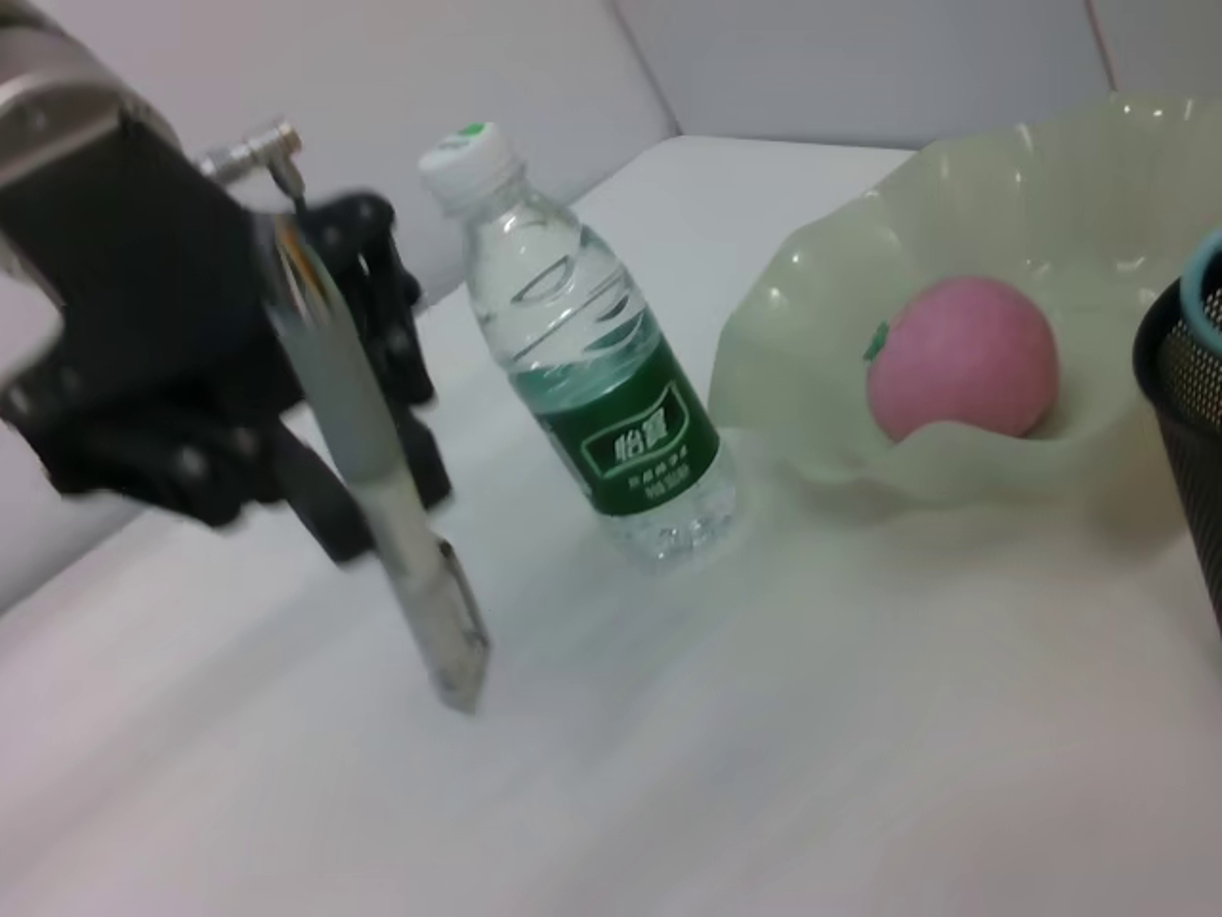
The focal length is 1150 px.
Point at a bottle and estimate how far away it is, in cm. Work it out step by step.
Position in the image: (575, 335)
Endpoints: (452, 136), (702, 545)
Span in pixels = √((702 - 452)² + (545 - 136)²) = 479 px
True span ≈ 17.7 cm
Distance = focal length · true span / span in pixels = 1150 · 17.7 / 479 = 42.5 cm
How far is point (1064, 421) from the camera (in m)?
0.411
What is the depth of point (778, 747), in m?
0.358
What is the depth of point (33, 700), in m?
0.638
